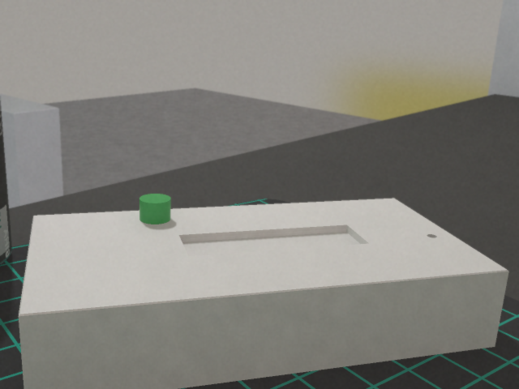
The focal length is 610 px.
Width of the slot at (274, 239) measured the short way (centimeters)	2.4 centimeters
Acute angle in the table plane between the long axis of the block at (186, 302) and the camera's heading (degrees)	72 degrees
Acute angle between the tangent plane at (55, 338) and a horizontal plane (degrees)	90 degrees
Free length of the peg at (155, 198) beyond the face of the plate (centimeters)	1.0 centimeters
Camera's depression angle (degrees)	18 degrees
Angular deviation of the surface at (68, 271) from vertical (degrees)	90 degrees
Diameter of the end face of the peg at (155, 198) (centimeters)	1.5 centimeters
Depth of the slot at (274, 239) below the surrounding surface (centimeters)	0.4 centimeters
